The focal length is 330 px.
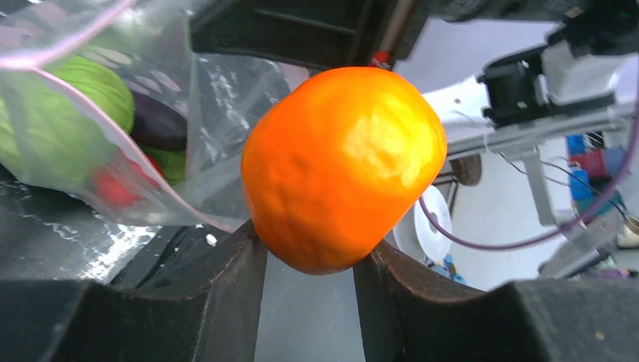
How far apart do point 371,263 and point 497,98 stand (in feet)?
1.349

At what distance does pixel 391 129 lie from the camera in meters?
0.088

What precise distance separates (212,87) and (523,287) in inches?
21.00

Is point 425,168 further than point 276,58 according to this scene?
No

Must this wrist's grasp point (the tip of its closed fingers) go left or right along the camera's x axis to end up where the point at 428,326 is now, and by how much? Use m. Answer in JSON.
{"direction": "right", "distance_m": 0.020}

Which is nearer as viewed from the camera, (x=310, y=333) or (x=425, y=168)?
(x=425, y=168)

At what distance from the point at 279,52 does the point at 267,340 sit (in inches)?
18.45

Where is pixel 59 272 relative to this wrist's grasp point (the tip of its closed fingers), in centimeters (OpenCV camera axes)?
(-26.3, 7.5, 18.7)

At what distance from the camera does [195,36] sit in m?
0.153

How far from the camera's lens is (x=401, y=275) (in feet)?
0.263

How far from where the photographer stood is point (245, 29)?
0.502 feet

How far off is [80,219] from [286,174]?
0.365 metres

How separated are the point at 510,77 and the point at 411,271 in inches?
16.70

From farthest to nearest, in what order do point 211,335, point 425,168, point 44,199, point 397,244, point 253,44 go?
point 397,244
point 44,199
point 253,44
point 425,168
point 211,335

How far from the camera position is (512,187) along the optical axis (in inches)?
91.57

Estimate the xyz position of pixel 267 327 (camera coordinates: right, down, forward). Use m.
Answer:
(-0.074, 0.227, 0.513)

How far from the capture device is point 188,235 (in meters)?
0.449

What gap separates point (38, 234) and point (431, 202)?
2.616ft

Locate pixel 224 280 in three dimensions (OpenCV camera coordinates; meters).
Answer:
(-0.021, 0.023, 0.078)

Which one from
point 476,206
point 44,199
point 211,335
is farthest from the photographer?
point 476,206

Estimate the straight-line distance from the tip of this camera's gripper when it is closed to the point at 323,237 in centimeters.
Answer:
5.5

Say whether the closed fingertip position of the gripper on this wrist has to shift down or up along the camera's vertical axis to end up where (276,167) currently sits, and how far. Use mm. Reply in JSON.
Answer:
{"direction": "up", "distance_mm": 22}

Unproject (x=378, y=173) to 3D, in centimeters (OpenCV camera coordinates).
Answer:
(1.8, -0.3, 8.8)

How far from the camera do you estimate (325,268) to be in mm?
104

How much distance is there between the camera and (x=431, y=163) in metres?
0.090

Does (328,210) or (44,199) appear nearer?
(328,210)

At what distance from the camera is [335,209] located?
0.091m
